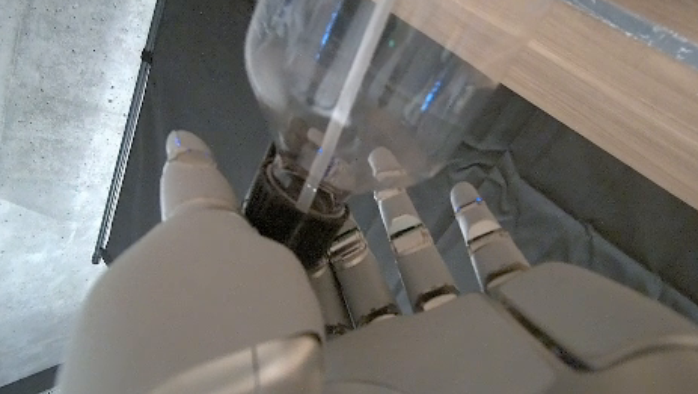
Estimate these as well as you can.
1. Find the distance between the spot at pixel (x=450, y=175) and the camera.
I'd estimate 47.8 cm.
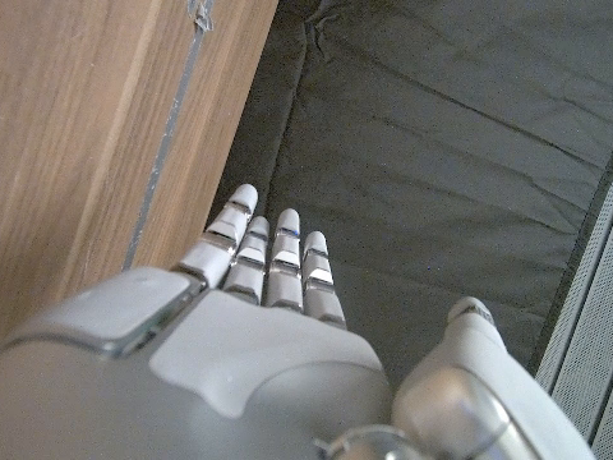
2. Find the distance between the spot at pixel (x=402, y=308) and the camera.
I'd estimate 63.8 cm.
